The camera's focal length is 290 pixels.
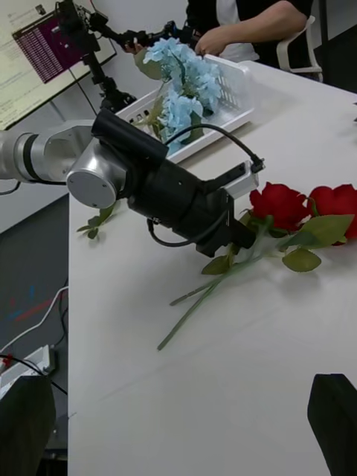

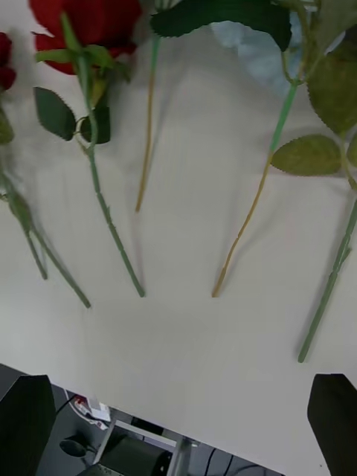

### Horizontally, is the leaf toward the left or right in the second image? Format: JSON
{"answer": "right"}

